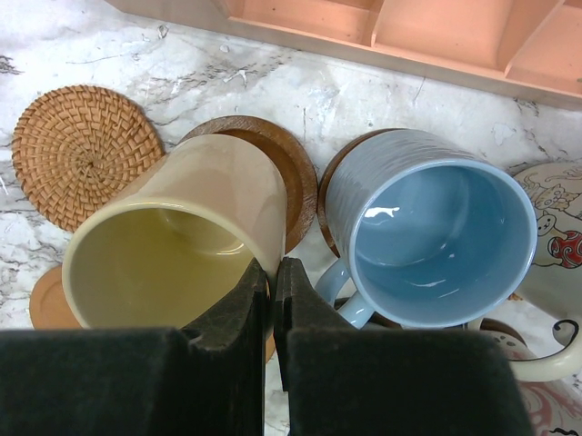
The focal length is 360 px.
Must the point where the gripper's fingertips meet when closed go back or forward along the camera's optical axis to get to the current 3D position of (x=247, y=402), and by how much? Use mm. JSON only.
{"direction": "back", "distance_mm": 89}

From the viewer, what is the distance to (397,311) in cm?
18.9

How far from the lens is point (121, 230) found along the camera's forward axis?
0.156 metres

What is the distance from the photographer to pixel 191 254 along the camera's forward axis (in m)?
0.204

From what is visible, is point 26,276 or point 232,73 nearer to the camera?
point 232,73

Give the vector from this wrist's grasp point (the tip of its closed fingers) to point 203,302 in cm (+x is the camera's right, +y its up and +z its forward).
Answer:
(-4.0, -2.5, 3.6)

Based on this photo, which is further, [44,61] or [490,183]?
[44,61]

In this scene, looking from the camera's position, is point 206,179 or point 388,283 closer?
point 206,179

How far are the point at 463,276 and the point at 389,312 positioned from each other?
0.198ft

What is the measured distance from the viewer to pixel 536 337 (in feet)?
0.969

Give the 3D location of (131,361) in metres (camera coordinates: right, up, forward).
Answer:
(-0.015, -0.013, 0.033)

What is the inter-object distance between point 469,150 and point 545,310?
0.116 metres

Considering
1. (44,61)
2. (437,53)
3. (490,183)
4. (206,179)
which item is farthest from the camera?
(44,61)

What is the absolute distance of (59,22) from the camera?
0.232 meters

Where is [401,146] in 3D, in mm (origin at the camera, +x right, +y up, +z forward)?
(58, 39, 191)

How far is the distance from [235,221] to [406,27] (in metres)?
0.169

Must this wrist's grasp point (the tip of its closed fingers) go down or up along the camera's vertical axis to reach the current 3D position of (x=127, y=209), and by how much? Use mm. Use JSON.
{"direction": "up", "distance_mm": 22}

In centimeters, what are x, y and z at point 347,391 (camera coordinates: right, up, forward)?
(0.5, -1.5, 3.1)

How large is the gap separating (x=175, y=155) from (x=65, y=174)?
139 mm

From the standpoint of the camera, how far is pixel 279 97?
0.245 metres

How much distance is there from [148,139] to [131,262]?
114 millimetres

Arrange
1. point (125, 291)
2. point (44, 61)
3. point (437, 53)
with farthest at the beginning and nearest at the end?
point (44, 61)
point (437, 53)
point (125, 291)

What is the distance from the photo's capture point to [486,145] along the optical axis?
0.834 feet

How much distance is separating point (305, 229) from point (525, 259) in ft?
0.449

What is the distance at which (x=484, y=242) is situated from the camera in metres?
0.209

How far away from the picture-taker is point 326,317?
8.4cm

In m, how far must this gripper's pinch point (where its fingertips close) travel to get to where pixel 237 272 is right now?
0.057
